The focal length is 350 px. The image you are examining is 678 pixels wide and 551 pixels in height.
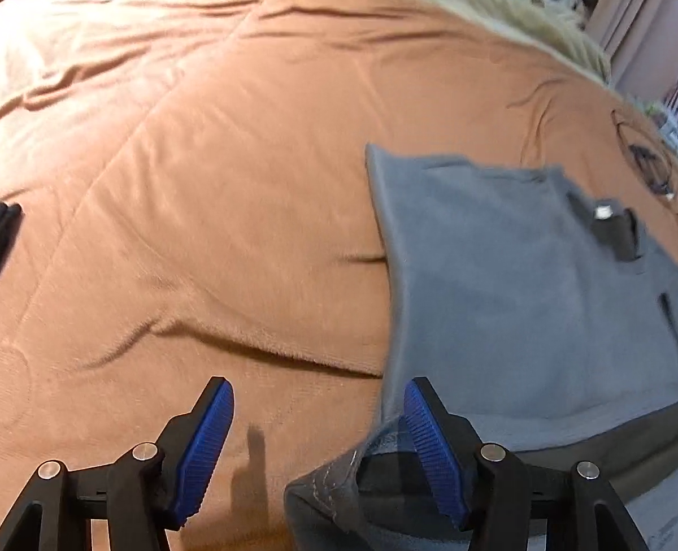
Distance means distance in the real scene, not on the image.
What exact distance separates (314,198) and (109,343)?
0.155m

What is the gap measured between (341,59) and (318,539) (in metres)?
0.451

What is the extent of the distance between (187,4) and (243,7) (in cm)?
8.8

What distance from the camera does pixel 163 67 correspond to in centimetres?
29.8

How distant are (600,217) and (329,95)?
0.325 meters

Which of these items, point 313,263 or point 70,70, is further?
point 70,70

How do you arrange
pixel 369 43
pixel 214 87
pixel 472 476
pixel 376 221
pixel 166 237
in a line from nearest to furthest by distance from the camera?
pixel 472 476 < pixel 166 237 < pixel 376 221 < pixel 214 87 < pixel 369 43

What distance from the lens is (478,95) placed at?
38.7 cm

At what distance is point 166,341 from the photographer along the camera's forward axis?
0.156m

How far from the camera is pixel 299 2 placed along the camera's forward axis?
0.429 metres

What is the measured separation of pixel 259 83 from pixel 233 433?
12.31 inches

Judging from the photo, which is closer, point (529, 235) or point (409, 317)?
point (409, 317)

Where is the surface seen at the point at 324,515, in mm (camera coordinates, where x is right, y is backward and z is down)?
(-4, -124, 102)

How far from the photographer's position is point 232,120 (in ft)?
0.862

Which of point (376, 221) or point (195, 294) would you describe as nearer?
point (195, 294)

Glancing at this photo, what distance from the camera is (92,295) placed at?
0.158 metres

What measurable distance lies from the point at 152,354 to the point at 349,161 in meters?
0.193

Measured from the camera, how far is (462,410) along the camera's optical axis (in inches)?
6.48

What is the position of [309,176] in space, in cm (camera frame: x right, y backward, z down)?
(-2.0, -24.0, -7.0)

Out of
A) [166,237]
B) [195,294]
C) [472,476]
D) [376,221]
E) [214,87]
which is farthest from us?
[214,87]

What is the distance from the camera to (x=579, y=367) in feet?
0.660

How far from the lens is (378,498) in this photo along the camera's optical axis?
132 millimetres

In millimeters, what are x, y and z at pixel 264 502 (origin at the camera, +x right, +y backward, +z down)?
(-32, -128, 100)
